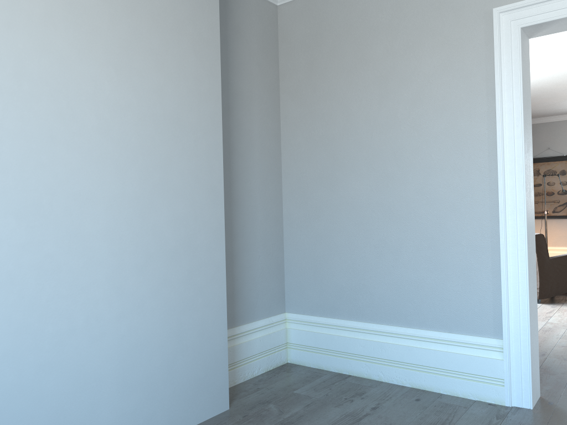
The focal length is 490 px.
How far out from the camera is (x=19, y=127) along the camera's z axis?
1.88 m

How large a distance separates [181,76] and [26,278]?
1243 mm

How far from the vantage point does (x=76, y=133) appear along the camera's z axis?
2.07 m

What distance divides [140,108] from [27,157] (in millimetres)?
601

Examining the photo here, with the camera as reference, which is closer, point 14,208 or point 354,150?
point 14,208

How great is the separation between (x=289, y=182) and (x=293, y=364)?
132cm

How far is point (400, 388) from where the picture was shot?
3006 millimetres

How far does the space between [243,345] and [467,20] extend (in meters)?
2.42

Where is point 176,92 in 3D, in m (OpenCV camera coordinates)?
(-0.55, -0.60, 2.51)

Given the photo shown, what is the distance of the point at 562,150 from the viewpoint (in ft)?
29.1

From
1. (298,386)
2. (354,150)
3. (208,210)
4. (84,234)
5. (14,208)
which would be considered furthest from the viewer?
(354,150)

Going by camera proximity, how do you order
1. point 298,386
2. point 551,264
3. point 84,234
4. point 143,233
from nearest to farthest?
point 84,234, point 143,233, point 298,386, point 551,264

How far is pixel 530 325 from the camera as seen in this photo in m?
2.66

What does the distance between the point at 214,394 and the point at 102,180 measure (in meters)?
1.32

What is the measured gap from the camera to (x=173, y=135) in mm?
2491

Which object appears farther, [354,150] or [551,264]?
[551,264]

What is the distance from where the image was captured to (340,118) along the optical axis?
336 centimetres

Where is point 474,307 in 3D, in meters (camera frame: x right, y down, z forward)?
(1.10, 0.57, 2.84)

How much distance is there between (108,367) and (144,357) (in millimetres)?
192

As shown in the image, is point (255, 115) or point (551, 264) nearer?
point (255, 115)

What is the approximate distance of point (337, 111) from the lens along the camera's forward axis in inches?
133

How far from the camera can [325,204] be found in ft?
11.3

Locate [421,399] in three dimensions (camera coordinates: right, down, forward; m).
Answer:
(0.80, 1.10, 2.83)
